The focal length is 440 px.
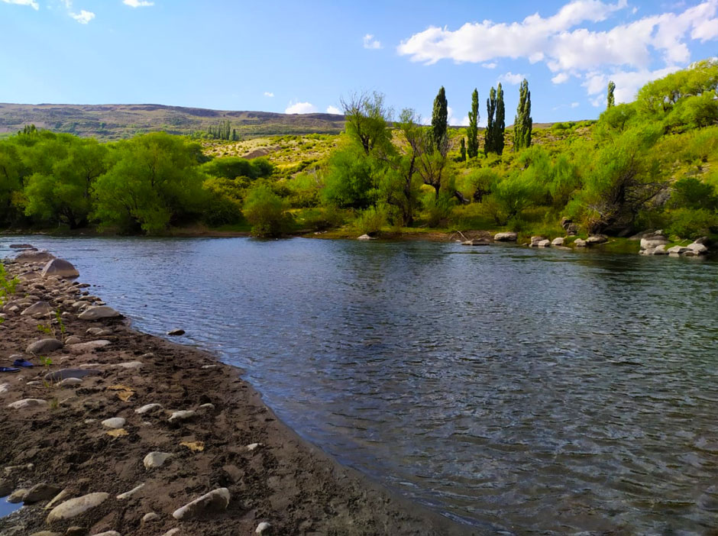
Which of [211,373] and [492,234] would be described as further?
[492,234]

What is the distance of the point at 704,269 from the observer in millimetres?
24562

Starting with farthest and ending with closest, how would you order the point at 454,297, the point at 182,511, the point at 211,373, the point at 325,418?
the point at 454,297
the point at 211,373
the point at 325,418
the point at 182,511

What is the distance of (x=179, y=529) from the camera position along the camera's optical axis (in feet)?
12.4

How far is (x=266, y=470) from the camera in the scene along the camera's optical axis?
16.5 feet

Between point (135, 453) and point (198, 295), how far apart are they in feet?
41.6

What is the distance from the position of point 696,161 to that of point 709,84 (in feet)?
108

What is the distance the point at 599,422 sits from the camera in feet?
21.5

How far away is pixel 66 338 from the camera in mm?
10008

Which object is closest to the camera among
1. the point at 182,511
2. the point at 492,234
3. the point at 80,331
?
the point at 182,511

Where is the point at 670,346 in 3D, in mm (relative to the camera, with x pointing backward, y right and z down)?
(-10641, 7547, 1898)

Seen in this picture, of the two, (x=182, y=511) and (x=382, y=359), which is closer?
(x=182, y=511)

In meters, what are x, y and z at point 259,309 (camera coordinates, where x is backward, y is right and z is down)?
(-14.66, -3.33, 1.39)

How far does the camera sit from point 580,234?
42.9 m

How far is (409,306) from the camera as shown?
1538 cm

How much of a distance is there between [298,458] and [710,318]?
14.2 metres

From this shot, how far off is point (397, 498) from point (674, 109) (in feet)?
258

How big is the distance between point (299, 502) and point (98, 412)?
3.59 meters

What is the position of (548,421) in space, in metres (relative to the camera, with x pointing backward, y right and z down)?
(-6.59, 2.84, 2.31)

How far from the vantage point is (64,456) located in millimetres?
4887

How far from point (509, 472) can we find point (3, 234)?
75.4 metres

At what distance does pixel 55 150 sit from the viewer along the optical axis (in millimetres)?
67625

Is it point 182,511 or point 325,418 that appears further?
point 325,418
